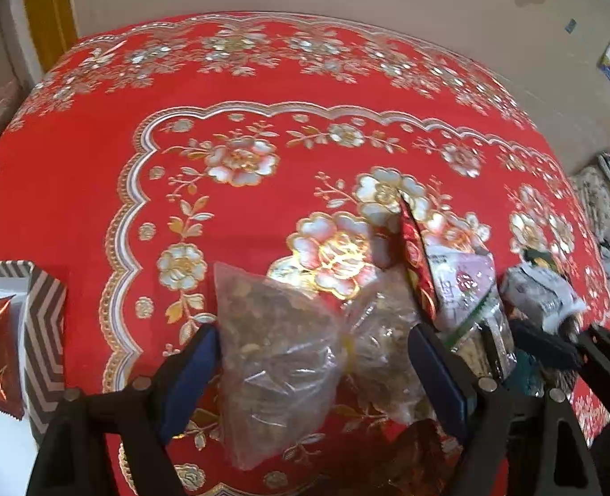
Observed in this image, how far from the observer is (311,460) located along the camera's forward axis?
0.106 meters

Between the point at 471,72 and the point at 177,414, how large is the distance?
23.29 inches

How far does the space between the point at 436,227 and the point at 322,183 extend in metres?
0.086

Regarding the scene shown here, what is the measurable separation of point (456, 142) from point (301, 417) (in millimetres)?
270

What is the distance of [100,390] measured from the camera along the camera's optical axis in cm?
9.9

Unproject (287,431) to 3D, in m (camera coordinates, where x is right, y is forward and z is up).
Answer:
(-0.008, 0.091, -0.073)

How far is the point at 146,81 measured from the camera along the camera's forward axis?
19.8cm

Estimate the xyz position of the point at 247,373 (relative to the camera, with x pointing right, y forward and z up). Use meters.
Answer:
(-0.022, 0.094, -0.047)

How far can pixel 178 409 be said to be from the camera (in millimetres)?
68

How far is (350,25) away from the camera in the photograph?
0.332 metres

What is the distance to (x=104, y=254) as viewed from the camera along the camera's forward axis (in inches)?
5.09

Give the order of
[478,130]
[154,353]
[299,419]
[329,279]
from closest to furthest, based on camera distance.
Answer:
[299,419] → [154,353] → [329,279] → [478,130]

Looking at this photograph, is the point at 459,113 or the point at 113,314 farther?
the point at 459,113

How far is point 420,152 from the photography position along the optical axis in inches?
8.24

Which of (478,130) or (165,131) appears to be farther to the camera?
(478,130)

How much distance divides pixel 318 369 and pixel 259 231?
84 mm

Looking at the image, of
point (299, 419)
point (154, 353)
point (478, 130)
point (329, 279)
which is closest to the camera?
point (299, 419)

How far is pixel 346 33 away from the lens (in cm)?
30.7

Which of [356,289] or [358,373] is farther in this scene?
[356,289]

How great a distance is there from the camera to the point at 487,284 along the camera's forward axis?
0.456 ft

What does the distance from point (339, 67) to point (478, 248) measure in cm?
23.0

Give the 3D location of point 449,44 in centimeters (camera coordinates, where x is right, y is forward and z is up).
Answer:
(28.6, 37.7, 41.1)

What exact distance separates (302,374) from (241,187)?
4.52 inches
